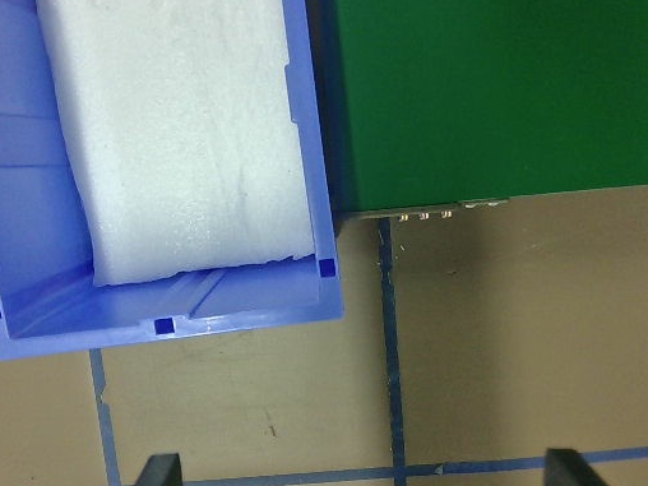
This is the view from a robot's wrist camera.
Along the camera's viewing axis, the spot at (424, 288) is 460 mm out.
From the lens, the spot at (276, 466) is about 484 mm away.
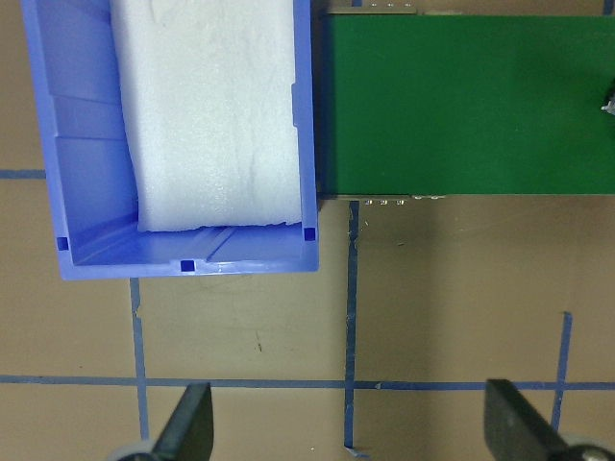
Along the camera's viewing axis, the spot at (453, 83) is 385 mm out.
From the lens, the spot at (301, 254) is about 344 mm away.
